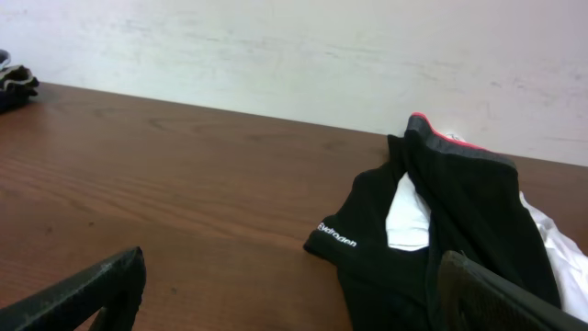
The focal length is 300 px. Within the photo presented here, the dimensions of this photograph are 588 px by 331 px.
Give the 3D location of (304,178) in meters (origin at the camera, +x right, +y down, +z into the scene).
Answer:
(0.020, 0.022, 0.442)

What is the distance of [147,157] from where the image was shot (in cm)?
44.7

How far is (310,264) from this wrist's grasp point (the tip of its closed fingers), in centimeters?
22.4

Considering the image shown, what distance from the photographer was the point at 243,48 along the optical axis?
0.565 meters

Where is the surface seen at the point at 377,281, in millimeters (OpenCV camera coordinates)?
(79, 108, 274)

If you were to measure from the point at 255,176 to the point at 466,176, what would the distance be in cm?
29.2

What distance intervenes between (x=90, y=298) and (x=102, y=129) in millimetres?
527

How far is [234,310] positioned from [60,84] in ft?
2.286

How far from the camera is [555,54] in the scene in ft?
1.615

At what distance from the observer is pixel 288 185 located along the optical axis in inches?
16.67

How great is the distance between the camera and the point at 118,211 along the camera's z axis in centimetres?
34.3

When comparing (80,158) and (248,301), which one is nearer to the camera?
(248,301)

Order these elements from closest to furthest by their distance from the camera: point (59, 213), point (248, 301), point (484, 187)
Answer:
point (248, 301) → point (59, 213) → point (484, 187)

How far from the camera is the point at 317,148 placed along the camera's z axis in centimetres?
52.7

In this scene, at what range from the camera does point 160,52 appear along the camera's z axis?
0.595 metres

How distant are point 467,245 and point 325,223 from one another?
0.143m

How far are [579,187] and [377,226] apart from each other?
42.5 cm

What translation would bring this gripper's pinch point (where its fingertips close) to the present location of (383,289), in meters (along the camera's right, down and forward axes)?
(0.084, 0.078, 0.173)

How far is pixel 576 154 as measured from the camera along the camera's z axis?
0.568m

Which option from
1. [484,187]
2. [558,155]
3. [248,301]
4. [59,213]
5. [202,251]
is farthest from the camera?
[558,155]

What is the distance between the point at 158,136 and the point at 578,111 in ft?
2.436

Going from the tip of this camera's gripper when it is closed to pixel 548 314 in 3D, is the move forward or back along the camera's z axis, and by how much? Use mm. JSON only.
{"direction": "back", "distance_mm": 36}

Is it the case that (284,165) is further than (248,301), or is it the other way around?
(284,165)

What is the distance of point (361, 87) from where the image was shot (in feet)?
1.865

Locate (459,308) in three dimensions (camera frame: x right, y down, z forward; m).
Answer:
(0.048, 0.041, 0.084)

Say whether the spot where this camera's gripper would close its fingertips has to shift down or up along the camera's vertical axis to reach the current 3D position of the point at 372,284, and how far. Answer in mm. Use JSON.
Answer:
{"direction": "down", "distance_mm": 76}

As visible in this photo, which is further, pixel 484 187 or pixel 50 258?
pixel 484 187
